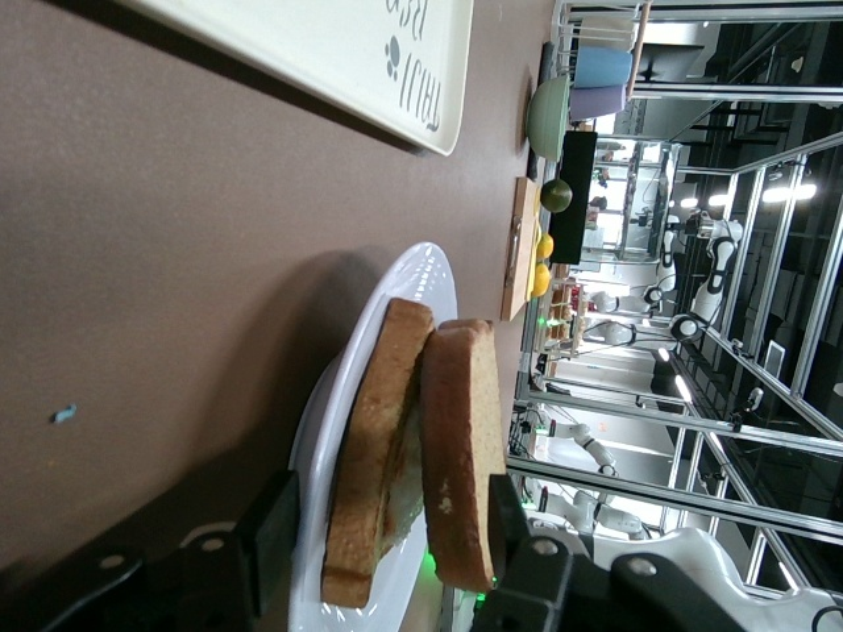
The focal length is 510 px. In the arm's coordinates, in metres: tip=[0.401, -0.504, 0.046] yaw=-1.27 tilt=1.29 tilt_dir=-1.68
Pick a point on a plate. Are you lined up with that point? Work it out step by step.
Plate: at (419, 277)
Going straight down, the gripper lands at: (324, 498)
Error right in the picture ~ 0.101 m
Error up in the picture ~ 0.040 m
Picture right, in the arm's axes = (cos(yaw), sin(yaw)) = (cos(-1.27), sin(-1.27)) = (0.296, -0.955)
Picture up, in the arm's axes = (-sin(yaw), cos(yaw)) = (0.955, 0.296)
Move = error right * picture right + error up * picture up = 0.101 * (0.296, -0.955) + 0.040 * (0.955, 0.296) = (0.068, -0.085) m
Target = tip + move = (0.401, -0.504) + (0.068, -0.085) = (0.469, -0.589) m
Length of the move = sqrt(0.068**2 + (-0.085)**2) = 0.109 m
Lined up (within 0.02 m)? 0.109 >= 0.02, so no
